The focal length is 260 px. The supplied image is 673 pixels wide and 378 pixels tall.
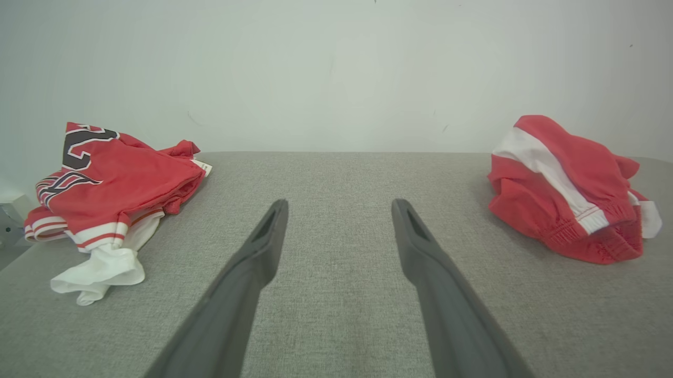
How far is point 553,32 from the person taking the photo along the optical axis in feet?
1.624

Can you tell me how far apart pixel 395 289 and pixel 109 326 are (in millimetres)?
223

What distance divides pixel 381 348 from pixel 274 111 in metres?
0.532

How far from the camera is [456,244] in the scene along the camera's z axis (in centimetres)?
24.4

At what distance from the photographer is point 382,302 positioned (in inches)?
7.81

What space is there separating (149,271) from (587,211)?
0.379 metres

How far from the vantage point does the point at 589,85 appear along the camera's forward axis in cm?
54.4

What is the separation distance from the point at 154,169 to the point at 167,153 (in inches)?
2.50

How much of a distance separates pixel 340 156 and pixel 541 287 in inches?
12.18

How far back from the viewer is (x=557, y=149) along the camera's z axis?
0.234 m

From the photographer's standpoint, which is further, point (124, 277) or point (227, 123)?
point (227, 123)

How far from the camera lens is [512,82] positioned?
1.787 feet

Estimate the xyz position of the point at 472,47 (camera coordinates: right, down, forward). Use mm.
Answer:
(277, -317, 512)

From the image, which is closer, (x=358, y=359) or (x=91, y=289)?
(x=358, y=359)

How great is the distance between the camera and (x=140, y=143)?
12.69 inches

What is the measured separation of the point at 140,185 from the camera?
0.270m

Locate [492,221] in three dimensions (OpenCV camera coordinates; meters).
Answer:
(0.167, 0.022, 0.272)

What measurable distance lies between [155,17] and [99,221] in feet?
1.599

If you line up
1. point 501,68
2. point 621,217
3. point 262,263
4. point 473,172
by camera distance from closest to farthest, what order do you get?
point 262,263
point 621,217
point 473,172
point 501,68

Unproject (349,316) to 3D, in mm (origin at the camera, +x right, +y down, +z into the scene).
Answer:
(9, 86, 189)

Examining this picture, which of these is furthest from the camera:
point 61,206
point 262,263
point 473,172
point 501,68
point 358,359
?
point 501,68

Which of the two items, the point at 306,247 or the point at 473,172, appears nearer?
the point at 306,247

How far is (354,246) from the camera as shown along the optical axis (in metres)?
0.241
